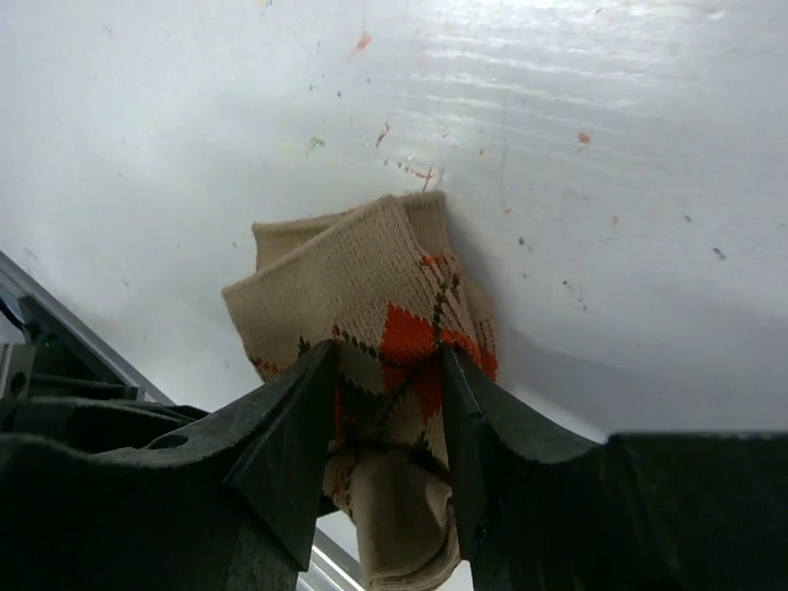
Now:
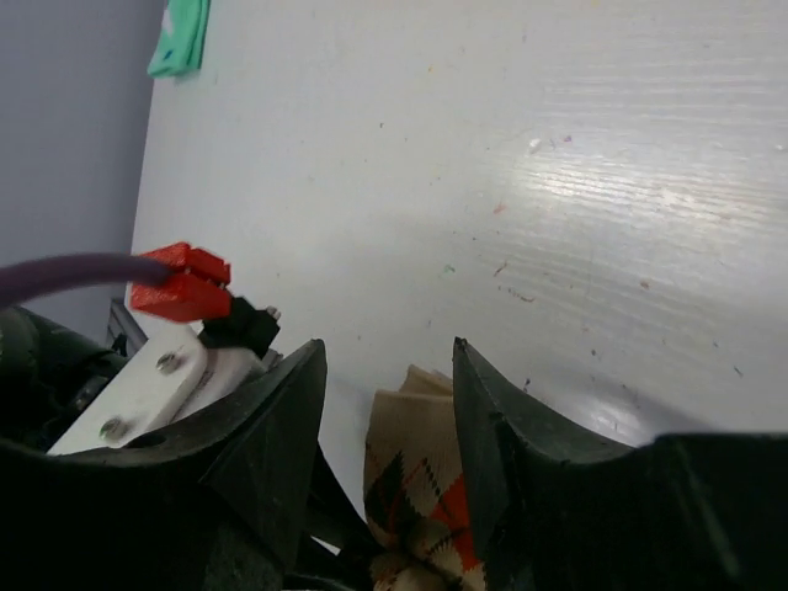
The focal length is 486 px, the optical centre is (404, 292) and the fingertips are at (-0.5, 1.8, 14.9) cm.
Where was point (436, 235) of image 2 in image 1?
[290, 96]
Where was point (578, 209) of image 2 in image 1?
[474, 30]
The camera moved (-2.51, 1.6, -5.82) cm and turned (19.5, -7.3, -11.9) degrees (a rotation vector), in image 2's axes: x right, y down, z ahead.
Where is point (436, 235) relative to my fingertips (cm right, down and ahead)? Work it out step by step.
Match in image 1: (290, 96)
Lens distortion: small
With the camera's turn undone = (290, 96) rotated by (-19.5, 7.3, 11.9) degrees = (382, 261)
Parallax in x = 382 − 436 = -54 px
Pixels from centre = 382 − 404 = -22 px
Depth = (focal length × move right − pixels from centre × move ahead) ÷ parallax = (486 × (-2.51) − (-22) × (-5.82)) ÷ (-54) = (-1219.86 − 128.04) ÷ (-54) = -1347.9 ÷ (-54) = 25.0 cm
Right of the camera = (x − centre x) × depth ÷ focal length = (436 − 404) × 25.0 ÷ 486 = 1.6 cm
Down from the camera = (y − centre y) × depth ÷ focal length = (235 − 292) × 25.0 ÷ 486 = -2.9 cm
Offset = (right, down, depth) − fingertips = (1.6, -2.9, 25.0) − (-0.5, 1.8, 14.9) = (2.1, -4.7, 10.1) cm
Between the fingers? no
